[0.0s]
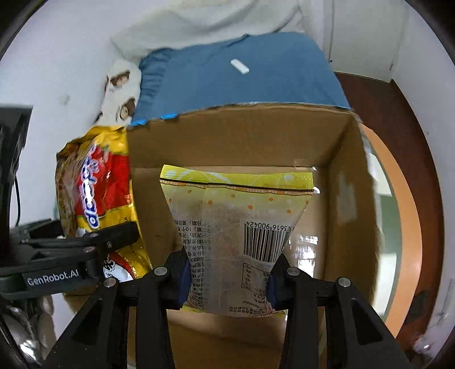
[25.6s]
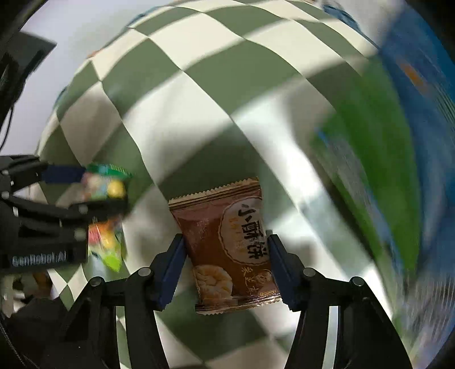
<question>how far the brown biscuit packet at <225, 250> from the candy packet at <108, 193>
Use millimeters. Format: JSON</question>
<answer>{"result_mm": 112}</answer>
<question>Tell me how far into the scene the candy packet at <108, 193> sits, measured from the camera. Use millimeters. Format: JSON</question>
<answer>{"result_mm": 131}</answer>
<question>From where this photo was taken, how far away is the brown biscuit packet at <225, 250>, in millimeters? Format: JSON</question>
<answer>{"result_mm": 113}</answer>
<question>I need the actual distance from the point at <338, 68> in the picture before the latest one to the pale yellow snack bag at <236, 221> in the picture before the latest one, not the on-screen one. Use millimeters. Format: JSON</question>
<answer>{"result_mm": 1828}</answer>
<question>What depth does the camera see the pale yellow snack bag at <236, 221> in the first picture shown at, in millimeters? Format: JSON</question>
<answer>{"result_mm": 80}</answer>
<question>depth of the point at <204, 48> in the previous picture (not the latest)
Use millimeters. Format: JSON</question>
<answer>{"result_mm": 944}</answer>
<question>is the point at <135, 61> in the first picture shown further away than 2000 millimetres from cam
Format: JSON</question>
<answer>{"result": false}</answer>
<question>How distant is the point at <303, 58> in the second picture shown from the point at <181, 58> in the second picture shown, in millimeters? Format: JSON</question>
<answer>{"result_mm": 126}</answer>
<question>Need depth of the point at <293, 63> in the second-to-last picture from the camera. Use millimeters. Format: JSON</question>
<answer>{"result_mm": 717}</answer>
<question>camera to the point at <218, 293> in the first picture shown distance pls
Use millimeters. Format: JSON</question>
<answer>{"result_mm": 90}</answer>
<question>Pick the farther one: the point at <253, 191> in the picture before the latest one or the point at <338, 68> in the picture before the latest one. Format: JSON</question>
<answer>{"result": "point at <338, 68> in the picture before the latest one"}</answer>
